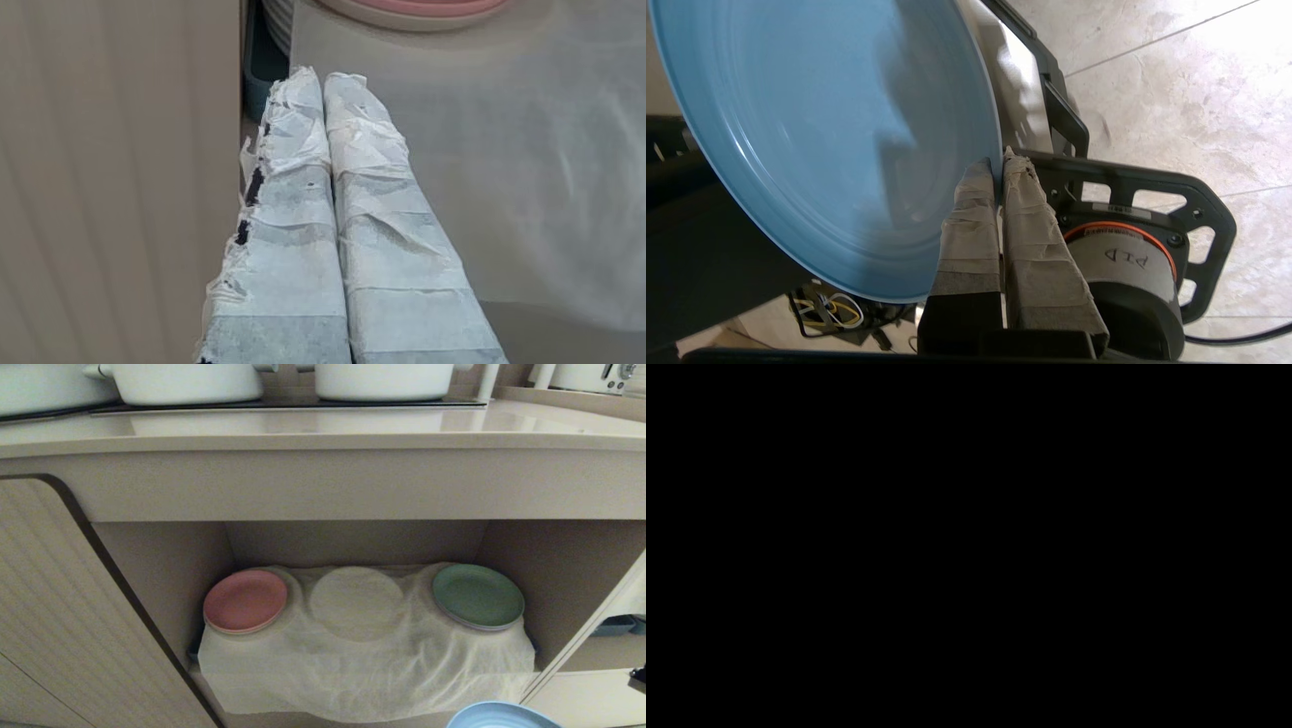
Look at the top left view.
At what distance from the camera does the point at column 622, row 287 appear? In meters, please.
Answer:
About 0.542 m
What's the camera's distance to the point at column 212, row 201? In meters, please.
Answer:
About 0.443 m
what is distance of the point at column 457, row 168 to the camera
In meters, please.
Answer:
About 0.449 m
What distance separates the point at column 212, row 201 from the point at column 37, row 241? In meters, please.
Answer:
About 0.143 m
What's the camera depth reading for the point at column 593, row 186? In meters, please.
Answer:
About 0.468 m
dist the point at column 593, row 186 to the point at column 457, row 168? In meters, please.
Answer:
About 0.101 m
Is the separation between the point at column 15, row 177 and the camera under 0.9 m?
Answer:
Yes
